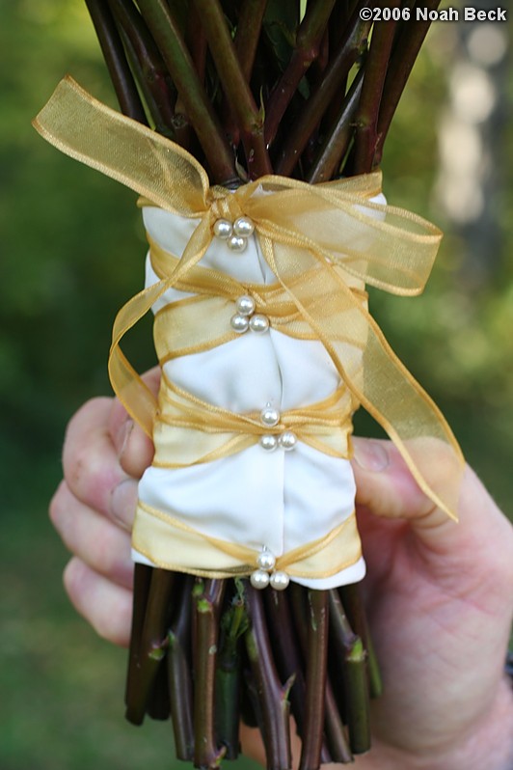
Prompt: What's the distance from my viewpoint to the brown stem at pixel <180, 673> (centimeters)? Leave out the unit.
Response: 41.1

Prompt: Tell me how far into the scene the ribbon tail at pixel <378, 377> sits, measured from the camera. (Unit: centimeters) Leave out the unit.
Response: 39.8

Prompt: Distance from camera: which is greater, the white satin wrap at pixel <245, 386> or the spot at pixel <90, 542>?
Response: spot at pixel <90, 542>

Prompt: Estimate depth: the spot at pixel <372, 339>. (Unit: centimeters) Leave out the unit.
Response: 39.6

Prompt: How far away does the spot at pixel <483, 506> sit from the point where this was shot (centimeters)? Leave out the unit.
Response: 44.7

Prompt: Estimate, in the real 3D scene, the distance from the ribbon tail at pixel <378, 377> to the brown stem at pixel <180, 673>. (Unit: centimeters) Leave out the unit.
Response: 11.2

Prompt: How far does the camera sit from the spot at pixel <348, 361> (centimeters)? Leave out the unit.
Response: 39.0

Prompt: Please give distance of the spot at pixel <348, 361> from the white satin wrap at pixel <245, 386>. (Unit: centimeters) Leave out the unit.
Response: 3.2

